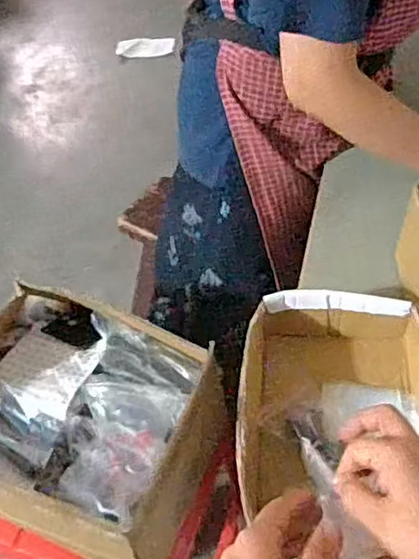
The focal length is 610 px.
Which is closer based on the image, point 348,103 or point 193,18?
point 348,103

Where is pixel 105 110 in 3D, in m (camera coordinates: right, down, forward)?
(-0.423, -0.684, 2.434)

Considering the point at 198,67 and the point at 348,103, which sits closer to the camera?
the point at 348,103

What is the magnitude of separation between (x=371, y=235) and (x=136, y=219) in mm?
564

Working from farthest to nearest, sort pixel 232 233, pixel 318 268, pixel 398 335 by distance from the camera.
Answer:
pixel 232 233 → pixel 318 268 → pixel 398 335

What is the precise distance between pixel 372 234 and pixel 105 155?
5.600ft

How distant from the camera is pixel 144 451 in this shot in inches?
30.48

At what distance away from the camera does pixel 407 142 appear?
749 mm

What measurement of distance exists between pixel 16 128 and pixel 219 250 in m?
1.81

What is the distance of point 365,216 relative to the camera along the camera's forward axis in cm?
78.4

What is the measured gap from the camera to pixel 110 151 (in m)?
2.32

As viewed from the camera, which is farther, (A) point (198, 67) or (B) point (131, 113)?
(B) point (131, 113)

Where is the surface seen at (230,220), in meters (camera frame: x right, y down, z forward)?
(0.031, -0.088, 0.895)

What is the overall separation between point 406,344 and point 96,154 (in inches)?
73.04

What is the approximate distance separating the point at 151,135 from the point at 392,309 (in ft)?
6.18

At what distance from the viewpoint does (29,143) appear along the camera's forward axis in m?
2.40

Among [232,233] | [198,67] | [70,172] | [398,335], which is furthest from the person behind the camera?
[70,172]

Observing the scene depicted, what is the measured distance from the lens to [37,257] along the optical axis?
1.98m

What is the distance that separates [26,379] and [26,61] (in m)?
2.25

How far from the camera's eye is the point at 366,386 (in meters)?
0.64

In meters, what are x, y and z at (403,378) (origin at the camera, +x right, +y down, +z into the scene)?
(0.205, 0.103, 0.649)

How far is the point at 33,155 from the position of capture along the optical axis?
237.4 cm

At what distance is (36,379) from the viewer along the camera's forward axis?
33.12 inches
